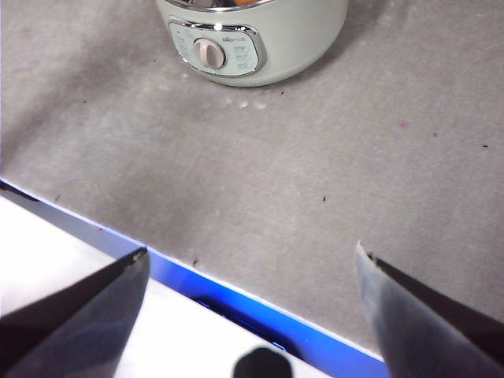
Estimate how far from the lens the knob seen at x=210, y=54 is. Report lengths in centimetres. 40.8
Grasp planning: width of the knob seen at x=210, y=54 in centimetres? 3.9
